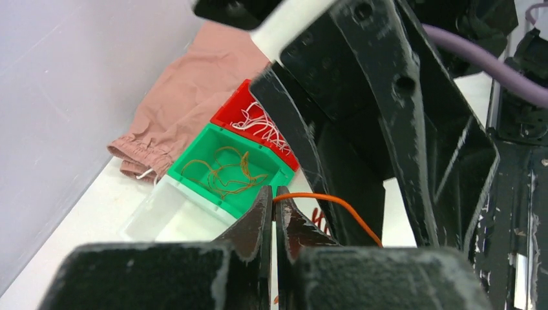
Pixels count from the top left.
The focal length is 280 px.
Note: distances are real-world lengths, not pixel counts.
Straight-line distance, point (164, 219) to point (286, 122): 43.9 cm.
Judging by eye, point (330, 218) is 13.2 cm from the camera.
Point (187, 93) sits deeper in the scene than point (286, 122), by 51.1 cm.
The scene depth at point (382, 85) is 11.0 cm.
